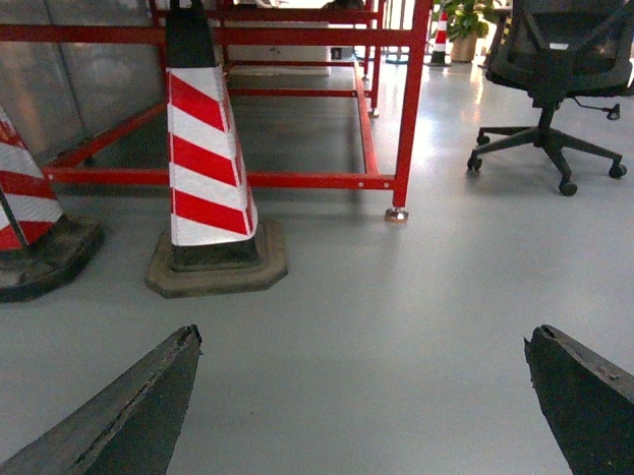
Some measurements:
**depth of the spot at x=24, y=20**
1.481 metres

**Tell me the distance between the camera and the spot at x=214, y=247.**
1.052 metres

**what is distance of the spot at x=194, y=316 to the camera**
0.957 metres

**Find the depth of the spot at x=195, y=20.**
0.858 metres

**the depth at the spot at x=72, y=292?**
1.039 metres

